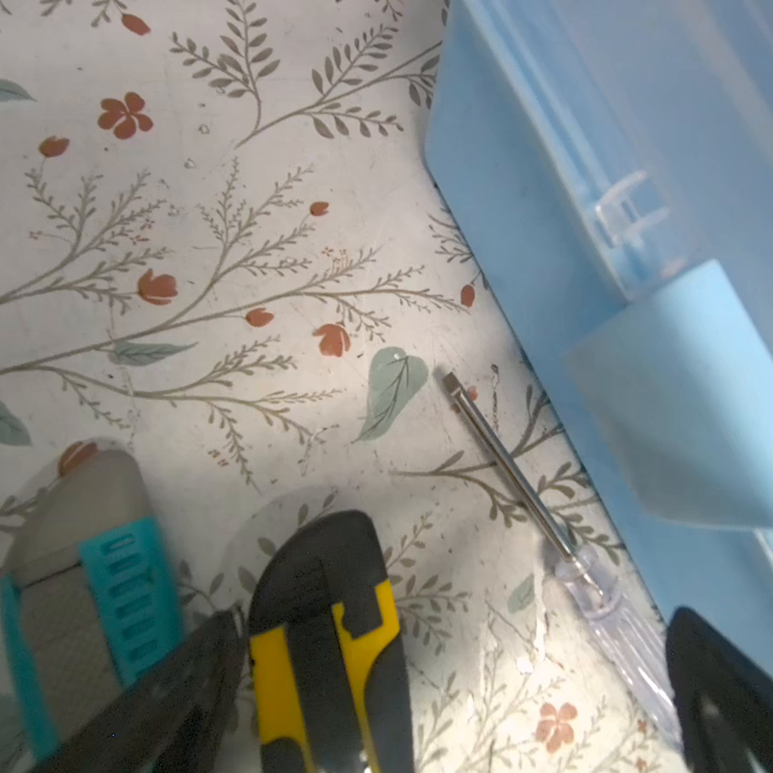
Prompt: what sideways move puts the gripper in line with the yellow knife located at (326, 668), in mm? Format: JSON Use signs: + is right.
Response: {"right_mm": -32}

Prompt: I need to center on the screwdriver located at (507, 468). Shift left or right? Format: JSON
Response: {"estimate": "right"}

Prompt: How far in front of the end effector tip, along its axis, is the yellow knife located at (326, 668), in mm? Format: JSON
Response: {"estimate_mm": 9}

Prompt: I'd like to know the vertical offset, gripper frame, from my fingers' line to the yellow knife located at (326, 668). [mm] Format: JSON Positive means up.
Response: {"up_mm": -24}

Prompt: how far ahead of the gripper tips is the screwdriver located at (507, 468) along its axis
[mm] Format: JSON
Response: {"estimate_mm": 61}

